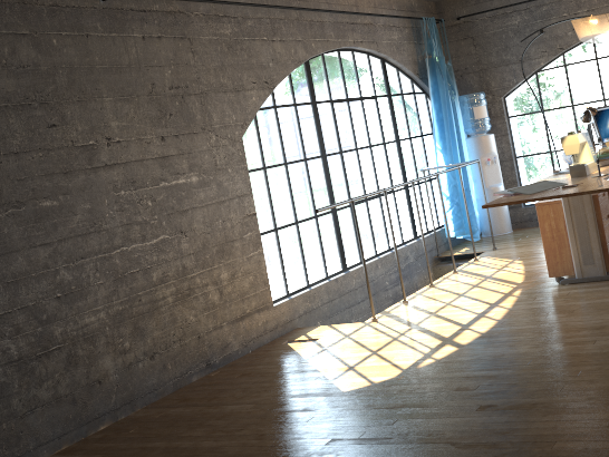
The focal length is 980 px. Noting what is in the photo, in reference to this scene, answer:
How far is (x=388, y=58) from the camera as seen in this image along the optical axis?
911 cm

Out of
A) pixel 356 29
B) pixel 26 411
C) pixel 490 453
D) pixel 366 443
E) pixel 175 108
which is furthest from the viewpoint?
pixel 356 29

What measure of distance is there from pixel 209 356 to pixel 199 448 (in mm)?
1585

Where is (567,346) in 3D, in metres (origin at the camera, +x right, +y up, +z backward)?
(1.33, -0.59, -5.07)

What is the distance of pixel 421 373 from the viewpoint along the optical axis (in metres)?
5.06

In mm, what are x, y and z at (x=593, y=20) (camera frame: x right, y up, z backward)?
(2297, 1651, -7741)

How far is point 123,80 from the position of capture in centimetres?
560

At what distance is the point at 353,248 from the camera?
3389 cm

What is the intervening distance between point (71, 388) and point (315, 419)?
4.18ft

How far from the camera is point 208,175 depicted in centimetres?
624

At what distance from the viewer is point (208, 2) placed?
6225 mm

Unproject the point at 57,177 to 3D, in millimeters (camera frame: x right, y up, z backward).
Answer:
(-1273, 262, -5046)

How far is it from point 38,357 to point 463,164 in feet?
15.8

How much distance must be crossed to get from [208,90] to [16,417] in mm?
2567

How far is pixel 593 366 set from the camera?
461 centimetres

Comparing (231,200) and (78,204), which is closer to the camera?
(78,204)

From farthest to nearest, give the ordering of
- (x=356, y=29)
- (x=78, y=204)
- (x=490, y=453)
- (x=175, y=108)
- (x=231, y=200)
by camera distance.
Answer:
(x=356, y=29), (x=231, y=200), (x=175, y=108), (x=78, y=204), (x=490, y=453)

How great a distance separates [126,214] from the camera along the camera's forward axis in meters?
5.50

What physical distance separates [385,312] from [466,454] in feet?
10.5

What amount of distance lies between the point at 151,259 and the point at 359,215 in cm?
2725

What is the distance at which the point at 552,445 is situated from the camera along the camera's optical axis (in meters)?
3.67

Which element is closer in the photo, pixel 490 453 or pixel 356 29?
pixel 490 453

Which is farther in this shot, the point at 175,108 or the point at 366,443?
the point at 175,108
